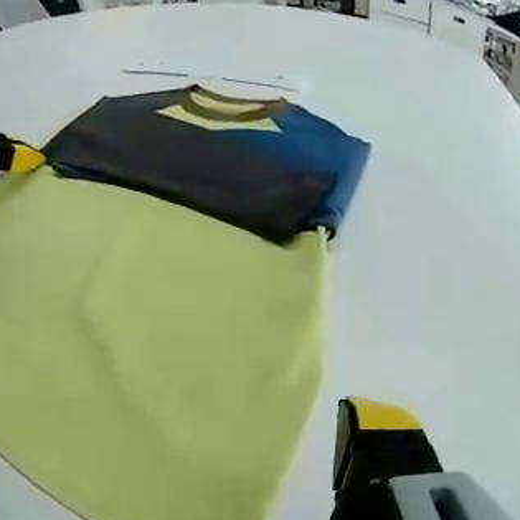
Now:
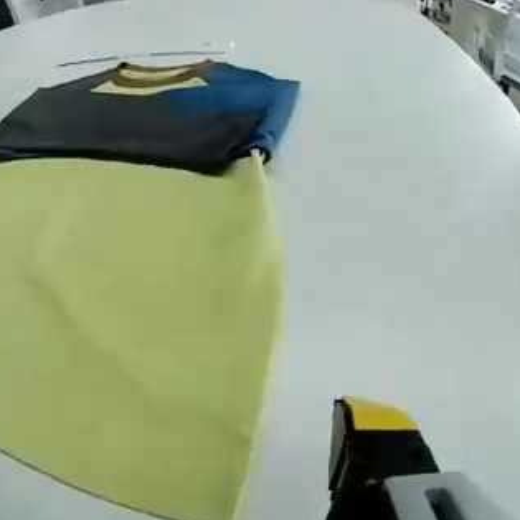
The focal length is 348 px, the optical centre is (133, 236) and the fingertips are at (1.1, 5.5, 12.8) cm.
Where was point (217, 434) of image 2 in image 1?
[231, 498]
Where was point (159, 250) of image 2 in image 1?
[211, 316]
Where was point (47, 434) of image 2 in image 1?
[71, 469]
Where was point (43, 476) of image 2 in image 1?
[62, 504]
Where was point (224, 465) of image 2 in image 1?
out of view
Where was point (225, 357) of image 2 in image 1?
[256, 432]
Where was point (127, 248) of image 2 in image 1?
[181, 308]
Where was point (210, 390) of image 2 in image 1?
[237, 459]
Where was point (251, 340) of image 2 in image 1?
[283, 420]
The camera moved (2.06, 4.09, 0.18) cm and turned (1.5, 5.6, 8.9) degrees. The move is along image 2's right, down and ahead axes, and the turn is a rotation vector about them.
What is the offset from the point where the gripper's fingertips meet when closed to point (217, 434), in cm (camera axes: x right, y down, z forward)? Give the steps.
Match in image 1: (231, 498)
Lens distortion: too large to triangulate
Depth: about 13.4 cm
Right of the camera: about 3.7 cm
Down from the camera: about 8.8 cm
From the fingertips = (right, down, depth) - fingertips = (3.7, 8.8, 13.4) - (1.1, 5.5, 12.8) = (2.6, 3.3, 0.6) cm
Between the fingers? no
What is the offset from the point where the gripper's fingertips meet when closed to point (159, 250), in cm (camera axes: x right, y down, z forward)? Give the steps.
Match in image 1: (211, 316)
Lens distortion: small
With the camera's turn undone = (211, 316) rotated by (-1.5, -5.6, -8.9) degrees = (188, 314)
Parallax in y = 314 - 250 = 64 px
Pixels from centre = 314 - 236 = 78 px
Depth = (focal length * move down - pixels from centre * move ahead) / parallax = (348 * 4.09 - 78 * 0.18) / 64 = (1423.32 - 14.04) / 64 = 1409.28 / 64 = 22.0 cm
Right of the camera = (x - centre x) * depth / focal length = (159 - 133) * 22.0 / 348 = 1.6 cm
Down from the camera = (y - centre y) * depth / focal length = (250 - 236) * 22.0 / 348 = 0.9 cm
From the fingertips = (right, down, depth) - fingertips = (1.6, 0.9, 22.0) - (1.1, 5.5, 12.8) = (0.5, -4.6, 9.2) cm
Between the fingers? no
